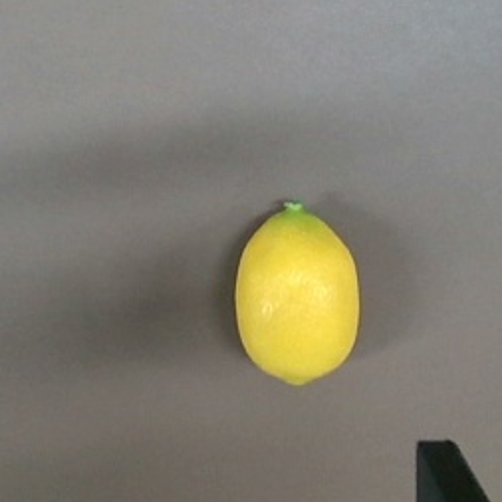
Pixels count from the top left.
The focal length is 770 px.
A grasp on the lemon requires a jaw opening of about 6.1 cm.
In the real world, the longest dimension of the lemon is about 9.0 cm.
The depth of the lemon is 36.1 cm.
